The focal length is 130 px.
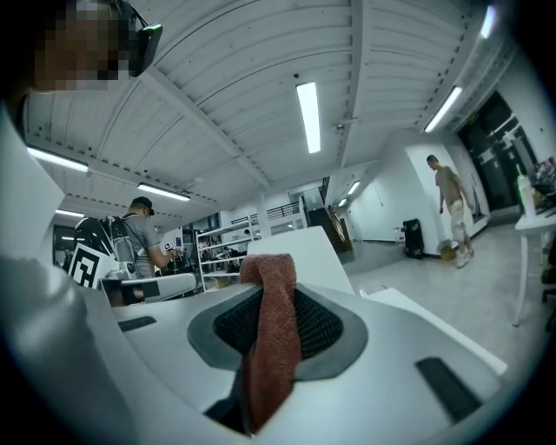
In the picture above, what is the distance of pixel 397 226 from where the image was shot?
2839 mm

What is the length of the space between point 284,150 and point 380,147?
2.487m

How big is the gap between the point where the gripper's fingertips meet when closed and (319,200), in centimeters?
634.0

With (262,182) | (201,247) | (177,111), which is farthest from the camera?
(201,247)

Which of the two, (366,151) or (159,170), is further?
(366,151)

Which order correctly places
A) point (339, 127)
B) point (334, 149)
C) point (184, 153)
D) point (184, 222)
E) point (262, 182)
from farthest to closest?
1. point (184, 222)
2. point (262, 182)
3. point (334, 149)
4. point (184, 153)
5. point (339, 127)

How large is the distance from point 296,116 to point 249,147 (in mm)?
975

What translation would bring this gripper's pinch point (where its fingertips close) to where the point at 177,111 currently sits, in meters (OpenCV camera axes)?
(-1.295, -1.425, 1.047)

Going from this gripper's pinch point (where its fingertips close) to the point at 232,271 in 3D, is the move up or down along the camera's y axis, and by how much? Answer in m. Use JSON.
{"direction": "down", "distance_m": 1.398}

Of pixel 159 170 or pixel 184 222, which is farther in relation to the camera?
pixel 184 222

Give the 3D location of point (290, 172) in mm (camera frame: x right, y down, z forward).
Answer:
(315, -1215, 3381)

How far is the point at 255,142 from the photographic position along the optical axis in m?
2.136

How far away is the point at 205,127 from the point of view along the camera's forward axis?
1368 mm

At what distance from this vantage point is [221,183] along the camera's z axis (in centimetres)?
316.4

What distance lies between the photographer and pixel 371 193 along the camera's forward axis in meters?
3.837

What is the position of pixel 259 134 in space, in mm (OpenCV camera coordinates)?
(-323, -1396, 1960)

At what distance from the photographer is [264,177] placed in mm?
3273

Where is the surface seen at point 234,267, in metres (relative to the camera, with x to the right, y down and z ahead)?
(-1.197, 1.346, 3.372)

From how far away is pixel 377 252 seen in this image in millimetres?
3197

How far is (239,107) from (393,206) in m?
4.056

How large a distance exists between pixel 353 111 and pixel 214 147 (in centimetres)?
232.9

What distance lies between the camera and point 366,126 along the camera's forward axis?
193.9 cm

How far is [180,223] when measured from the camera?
4.444 m

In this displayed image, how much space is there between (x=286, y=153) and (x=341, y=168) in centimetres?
160.5

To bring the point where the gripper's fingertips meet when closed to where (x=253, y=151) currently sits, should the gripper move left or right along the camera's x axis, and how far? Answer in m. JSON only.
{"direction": "left", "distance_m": 0.443}

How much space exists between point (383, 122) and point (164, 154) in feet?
13.316

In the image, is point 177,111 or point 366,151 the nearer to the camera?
point 177,111
